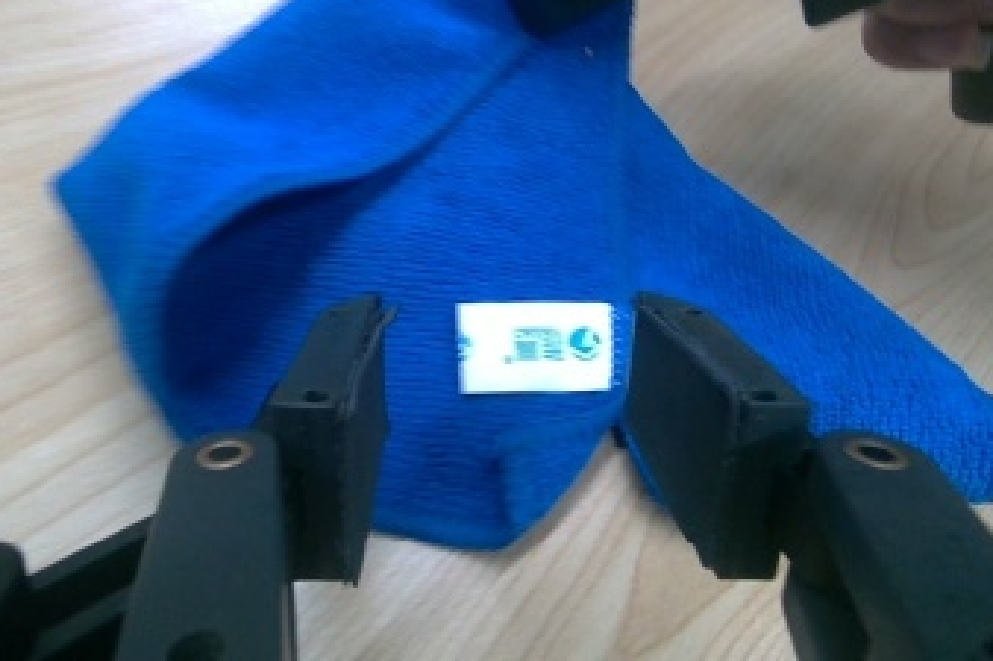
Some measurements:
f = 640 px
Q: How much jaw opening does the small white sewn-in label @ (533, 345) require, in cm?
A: 1.9 centimeters
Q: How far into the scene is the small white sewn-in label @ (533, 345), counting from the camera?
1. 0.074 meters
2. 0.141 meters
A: 2
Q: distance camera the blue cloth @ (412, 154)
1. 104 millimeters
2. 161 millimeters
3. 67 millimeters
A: 2
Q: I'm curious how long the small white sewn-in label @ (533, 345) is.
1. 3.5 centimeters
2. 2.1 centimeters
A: 1
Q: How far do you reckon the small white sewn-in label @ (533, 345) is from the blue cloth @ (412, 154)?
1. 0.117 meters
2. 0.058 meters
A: 2
